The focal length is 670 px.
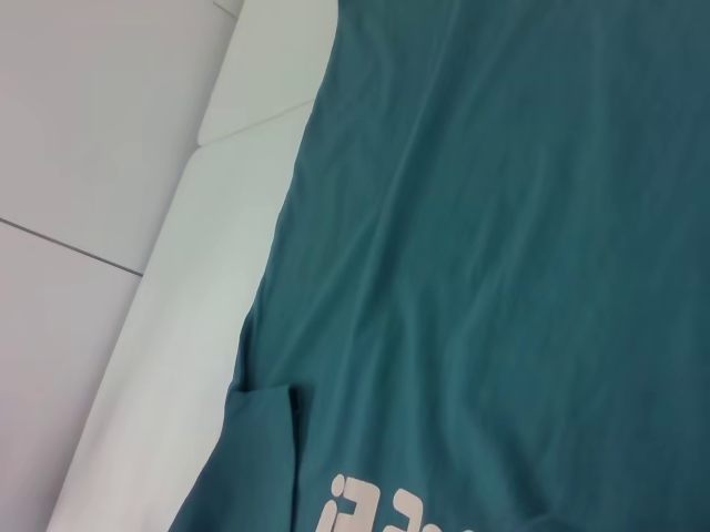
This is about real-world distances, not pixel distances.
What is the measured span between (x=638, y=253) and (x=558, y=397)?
77mm

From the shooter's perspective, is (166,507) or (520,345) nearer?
(520,345)

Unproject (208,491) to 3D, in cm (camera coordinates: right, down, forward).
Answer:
(-11.7, 17.0, 51.6)

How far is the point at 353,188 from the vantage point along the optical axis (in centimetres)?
53.4

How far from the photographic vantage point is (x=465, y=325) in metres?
0.383

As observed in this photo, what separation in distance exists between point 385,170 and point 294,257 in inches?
4.64

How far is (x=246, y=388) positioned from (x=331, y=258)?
0.404 ft

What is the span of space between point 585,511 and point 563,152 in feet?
0.621

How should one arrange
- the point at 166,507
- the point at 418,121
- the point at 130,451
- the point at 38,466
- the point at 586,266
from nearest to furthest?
the point at 586,266 → the point at 418,121 → the point at 166,507 → the point at 130,451 → the point at 38,466

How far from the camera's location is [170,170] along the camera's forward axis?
90.1 centimetres

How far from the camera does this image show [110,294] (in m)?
0.852

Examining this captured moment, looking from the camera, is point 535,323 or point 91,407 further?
point 91,407

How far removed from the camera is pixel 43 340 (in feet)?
2.642

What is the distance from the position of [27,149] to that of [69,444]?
358 mm

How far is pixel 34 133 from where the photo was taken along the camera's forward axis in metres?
0.808

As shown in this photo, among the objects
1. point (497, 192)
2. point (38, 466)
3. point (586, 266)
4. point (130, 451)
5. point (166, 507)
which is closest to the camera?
point (586, 266)

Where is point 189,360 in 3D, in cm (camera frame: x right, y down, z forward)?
(-16.9, 9.0, 66.4)

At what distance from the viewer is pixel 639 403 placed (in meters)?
0.288

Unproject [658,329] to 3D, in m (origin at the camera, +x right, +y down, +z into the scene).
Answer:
(0.129, 0.026, 0.294)

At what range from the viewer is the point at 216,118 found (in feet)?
2.845

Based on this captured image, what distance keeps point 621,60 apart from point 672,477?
0.221 meters

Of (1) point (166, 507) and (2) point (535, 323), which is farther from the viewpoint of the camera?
(1) point (166, 507)

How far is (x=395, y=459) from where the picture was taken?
1.244ft
